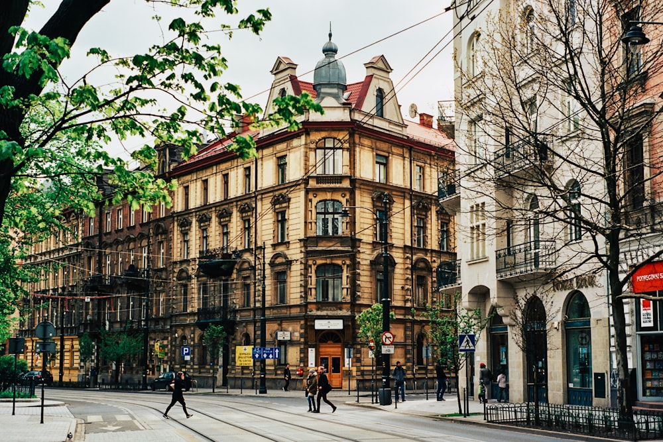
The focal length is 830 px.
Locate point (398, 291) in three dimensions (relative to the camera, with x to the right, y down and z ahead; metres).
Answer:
(4.24, 4.47, 52.75)

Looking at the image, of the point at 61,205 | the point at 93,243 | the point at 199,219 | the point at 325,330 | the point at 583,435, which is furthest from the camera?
the point at 93,243

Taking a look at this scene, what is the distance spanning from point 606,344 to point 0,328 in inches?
1048

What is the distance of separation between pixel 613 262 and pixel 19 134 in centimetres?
1372

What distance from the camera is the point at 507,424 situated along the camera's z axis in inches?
853

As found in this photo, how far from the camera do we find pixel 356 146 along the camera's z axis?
51594 mm

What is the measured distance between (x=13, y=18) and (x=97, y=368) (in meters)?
67.4

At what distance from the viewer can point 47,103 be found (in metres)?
10.6

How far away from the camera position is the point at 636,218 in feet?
79.8

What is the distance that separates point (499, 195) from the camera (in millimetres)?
32625

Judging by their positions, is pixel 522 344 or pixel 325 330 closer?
pixel 522 344

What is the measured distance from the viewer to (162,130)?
10891 millimetres

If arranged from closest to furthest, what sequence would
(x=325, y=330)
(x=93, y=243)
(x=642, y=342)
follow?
(x=642, y=342), (x=325, y=330), (x=93, y=243)

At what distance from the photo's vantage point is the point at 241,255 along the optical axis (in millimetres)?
55312

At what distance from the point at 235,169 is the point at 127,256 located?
17799 millimetres

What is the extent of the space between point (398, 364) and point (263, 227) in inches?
719

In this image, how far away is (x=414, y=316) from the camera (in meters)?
52.5

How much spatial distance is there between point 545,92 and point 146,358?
4965cm

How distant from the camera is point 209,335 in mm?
52875

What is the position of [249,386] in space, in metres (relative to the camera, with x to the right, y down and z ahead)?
(-5.28, 10.70, 53.47)

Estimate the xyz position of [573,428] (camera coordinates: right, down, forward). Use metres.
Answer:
(5.71, 4.89, 19.52)

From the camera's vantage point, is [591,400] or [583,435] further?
[591,400]

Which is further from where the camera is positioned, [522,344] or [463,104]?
[522,344]
